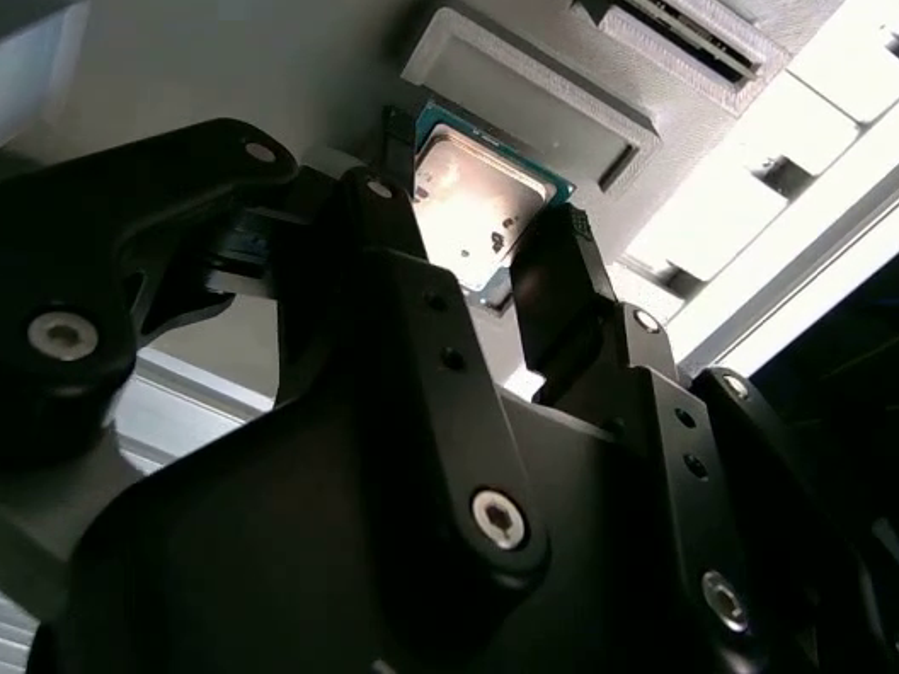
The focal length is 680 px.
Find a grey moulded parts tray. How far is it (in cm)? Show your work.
Position in the image: (581, 133)
Endpoints: (423, 33), (638, 170)
Apparent size = sqrt((638 - 423)**2 + (170 - 33)**2) = 255 px
Real size ~ 5.7 cm
Depth = focal length * real size / apparent size = 680 * 5.7 / 255 = 15.2 cm
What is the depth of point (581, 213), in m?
0.152
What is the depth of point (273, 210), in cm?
10.5
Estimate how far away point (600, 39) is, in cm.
15.0
